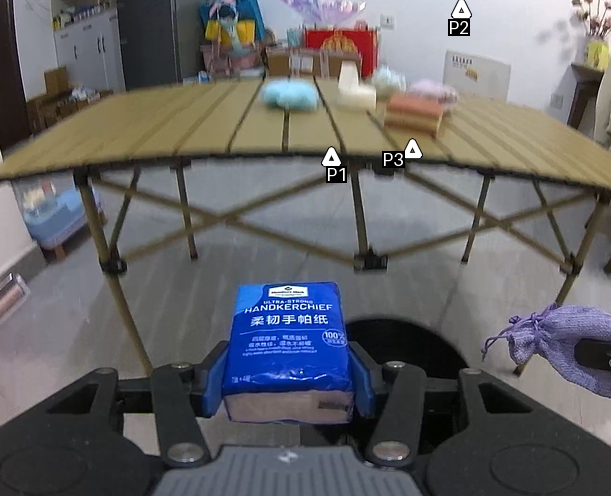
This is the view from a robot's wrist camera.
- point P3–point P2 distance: 210 cm.
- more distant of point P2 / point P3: Point P2.
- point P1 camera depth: 35 cm.
